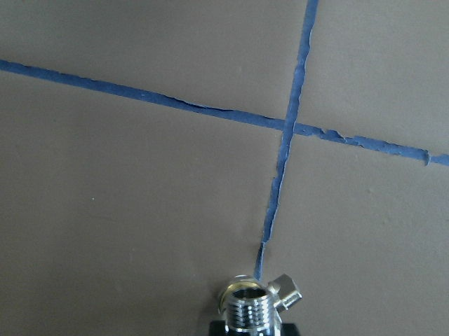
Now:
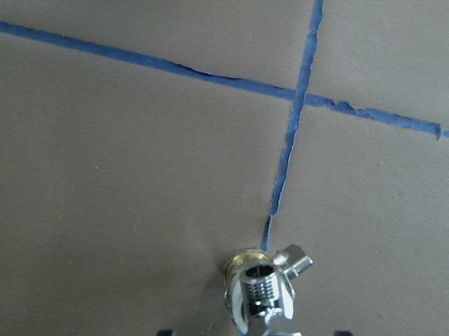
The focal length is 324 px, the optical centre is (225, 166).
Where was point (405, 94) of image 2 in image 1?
[392, 121]
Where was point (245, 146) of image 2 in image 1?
[237, 175]
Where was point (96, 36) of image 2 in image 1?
[92, 71]
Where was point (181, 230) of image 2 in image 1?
[176, 259]
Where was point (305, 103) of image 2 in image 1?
[295, 132]
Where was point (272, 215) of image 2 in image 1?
[265, 242]
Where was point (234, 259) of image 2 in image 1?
[229, 287]
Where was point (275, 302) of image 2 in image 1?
[264, 332]
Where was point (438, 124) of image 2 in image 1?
[426, 151]
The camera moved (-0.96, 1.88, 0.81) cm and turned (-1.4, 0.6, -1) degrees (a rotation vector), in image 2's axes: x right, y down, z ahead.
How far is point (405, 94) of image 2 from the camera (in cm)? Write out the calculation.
Same point in image 1: (392, 121)
Lens distortion: small
Corrected for the turn = (392, 121) rotated by (1.4, -0.6, 1) degrees = (389, 116)
Disparity in y = 116 - 94 = 22 px
Pixels from centre = 116 - 166 = -50 px
Depth = (focal length * move down - pixels from centre * move ahead) / disparity = (324 * 1.88 - (-50) * 0.81) / 22 = (609.12 - (-40.5)) / 22 = 649.62 / 22 = 29.5 cm
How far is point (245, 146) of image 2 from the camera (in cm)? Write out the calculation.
Same point in image 1: (237, 175)
Lens distortion: small
Corrected for the turn = (237, 175) rotated by (1.4, -0.6, 1) degrees = (234, 167)
Disparity in y = 167 - 146 = 21 px
Pixels from centre = 167 - 166 = 1 px
Depth = (focal length * move down - pixels from centre * move ahead) / disparity = (324 * 1.88 - 1 * 0.81) / 21 = (609.12 - 0.81) / 21 = 608.31 / 21 = 29.0 cm
